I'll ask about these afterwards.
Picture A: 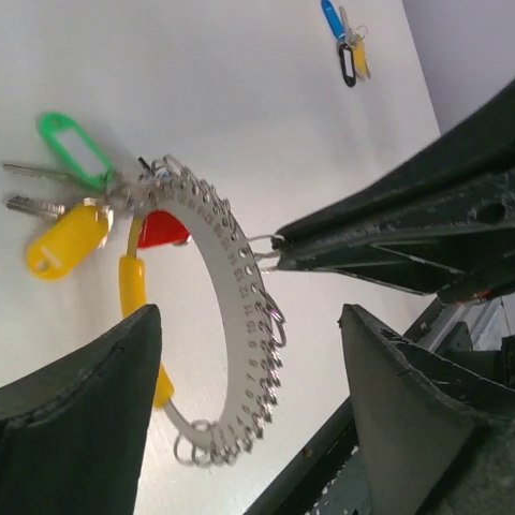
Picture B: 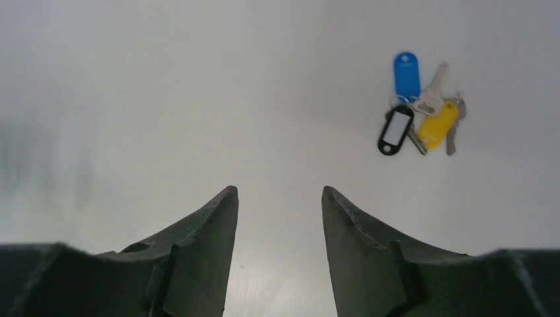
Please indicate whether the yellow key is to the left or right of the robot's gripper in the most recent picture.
Right.
